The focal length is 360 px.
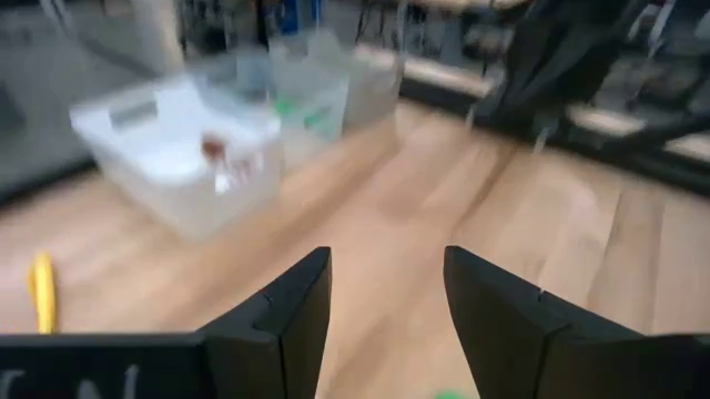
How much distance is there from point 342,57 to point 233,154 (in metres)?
0.361

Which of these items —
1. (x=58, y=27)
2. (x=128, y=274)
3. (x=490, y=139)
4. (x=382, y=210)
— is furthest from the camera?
(x=58, y=27)

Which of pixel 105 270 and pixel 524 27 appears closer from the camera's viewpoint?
pixel 524 27

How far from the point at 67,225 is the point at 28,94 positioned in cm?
296.5

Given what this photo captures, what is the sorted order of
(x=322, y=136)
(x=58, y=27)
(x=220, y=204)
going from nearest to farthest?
(x=220, y=204), (x=322, y=136), (x=58, y=27)

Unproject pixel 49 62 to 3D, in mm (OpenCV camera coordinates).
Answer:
(-2497, -1134, 2875)

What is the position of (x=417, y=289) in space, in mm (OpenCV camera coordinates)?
(53, 78, 322)

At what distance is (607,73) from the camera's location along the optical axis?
29.3 cm

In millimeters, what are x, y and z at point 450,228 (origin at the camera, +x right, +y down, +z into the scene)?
(99, 28, 383)

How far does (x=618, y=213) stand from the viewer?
1.358 feet

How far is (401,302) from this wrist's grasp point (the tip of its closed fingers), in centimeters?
21.4

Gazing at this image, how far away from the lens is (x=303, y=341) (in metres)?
0.072

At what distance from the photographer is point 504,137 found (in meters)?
0.536

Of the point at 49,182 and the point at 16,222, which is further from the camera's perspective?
the point at 49,182

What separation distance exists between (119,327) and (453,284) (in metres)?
0.294

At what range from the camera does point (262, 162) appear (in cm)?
38.9

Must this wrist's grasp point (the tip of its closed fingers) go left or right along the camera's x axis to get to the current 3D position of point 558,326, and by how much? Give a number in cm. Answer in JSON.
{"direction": "right", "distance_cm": 2.4}

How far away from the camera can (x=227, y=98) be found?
440 mm

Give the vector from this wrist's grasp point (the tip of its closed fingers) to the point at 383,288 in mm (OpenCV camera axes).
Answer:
(12, 58, 212)

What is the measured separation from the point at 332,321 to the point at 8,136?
2688 millimetres

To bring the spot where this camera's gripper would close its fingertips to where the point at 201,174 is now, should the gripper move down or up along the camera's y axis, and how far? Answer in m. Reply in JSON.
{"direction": "up", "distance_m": 0.045}

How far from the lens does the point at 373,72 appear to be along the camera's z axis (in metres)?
0.594

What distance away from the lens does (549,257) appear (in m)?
0.358

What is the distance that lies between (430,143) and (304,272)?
455mm

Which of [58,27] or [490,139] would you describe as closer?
[490,139]

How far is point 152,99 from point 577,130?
22.92 inches

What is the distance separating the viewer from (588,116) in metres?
0.600
